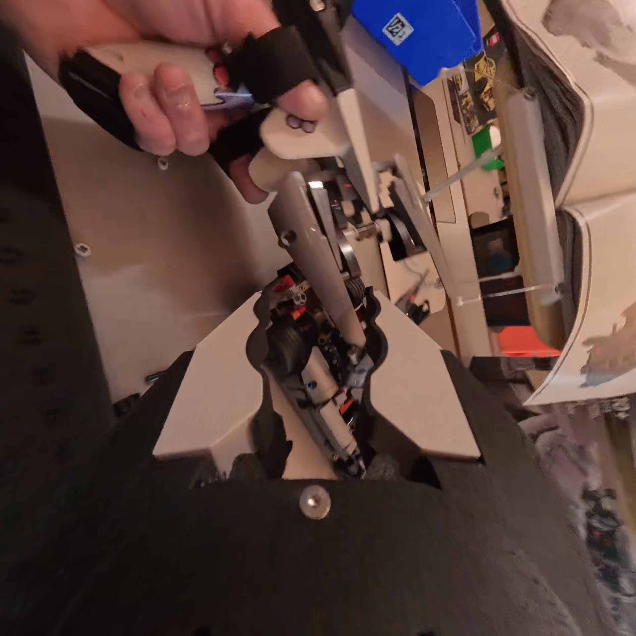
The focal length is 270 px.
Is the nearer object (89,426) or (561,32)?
(89,426)

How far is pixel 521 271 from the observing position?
1.009 feet

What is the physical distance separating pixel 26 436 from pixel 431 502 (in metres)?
0.19

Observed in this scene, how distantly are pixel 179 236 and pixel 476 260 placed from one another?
51.59 inches

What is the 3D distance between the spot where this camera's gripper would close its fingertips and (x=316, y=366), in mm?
81

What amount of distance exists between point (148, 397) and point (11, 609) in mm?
157

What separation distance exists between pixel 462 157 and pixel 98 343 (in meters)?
2.01

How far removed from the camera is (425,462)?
6.2cm

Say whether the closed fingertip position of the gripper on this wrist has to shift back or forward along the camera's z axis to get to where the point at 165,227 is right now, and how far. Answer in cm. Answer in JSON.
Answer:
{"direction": "forward", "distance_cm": 5.1}

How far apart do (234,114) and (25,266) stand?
0.15 meters

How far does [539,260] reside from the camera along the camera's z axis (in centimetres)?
27.1

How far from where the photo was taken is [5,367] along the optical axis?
0.13 meters

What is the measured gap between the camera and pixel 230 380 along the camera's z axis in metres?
0.08

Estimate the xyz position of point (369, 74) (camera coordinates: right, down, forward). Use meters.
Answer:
(0.079, -0.371, 0.407)

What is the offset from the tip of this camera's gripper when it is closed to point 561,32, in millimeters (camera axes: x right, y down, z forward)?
(224, -248, 93)

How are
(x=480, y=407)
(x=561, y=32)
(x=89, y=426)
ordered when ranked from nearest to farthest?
1. (x=480, y=407)
2. (x=89, y=426)
3. (x=561, y=32)

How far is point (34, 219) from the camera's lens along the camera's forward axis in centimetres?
14.6

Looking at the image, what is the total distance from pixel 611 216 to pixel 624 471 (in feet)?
1.17

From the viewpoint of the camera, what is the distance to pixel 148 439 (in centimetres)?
6.4

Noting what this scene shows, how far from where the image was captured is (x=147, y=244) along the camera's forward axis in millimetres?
194

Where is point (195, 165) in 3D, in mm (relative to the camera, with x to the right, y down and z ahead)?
(-103, -127, 223)

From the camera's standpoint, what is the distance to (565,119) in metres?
0.24

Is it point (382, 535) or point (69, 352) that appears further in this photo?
point (69, 352)

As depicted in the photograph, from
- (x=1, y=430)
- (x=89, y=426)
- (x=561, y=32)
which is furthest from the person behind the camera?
(x=561, y=32)

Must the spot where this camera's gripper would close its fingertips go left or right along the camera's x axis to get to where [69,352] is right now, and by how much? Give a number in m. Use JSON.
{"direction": "left", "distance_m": 0.140}

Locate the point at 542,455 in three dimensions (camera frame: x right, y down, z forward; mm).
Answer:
(362, 222, 430)

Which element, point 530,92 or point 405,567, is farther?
point 530,92
